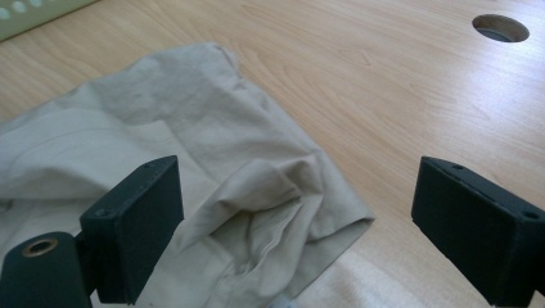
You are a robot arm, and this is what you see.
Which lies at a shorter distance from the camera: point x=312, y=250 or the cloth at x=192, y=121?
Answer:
Looks like point x=312, y=250.
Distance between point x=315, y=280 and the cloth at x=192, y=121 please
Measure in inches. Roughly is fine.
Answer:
I'd say 5 in.
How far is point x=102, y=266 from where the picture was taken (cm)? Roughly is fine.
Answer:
The camera is 6 cm from point x=102, y=266.
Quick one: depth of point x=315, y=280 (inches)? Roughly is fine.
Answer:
6 in.
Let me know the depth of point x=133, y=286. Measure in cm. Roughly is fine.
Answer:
6 cm from the camera.
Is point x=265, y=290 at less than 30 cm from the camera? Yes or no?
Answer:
yes
